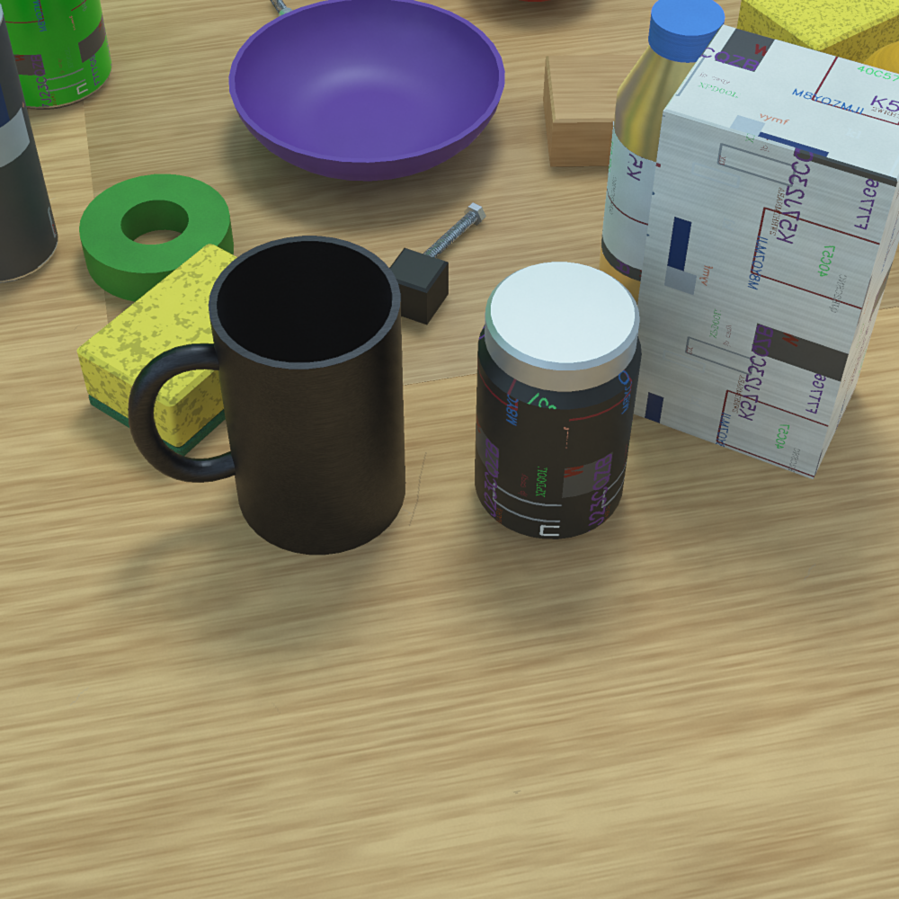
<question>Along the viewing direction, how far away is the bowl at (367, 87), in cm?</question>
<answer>83.1 cm</answer>
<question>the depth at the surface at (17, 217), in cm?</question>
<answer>71.0 cm</answer>
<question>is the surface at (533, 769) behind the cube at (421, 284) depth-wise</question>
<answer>no</answer>
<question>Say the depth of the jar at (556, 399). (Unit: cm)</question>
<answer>57.2 cm</answer>
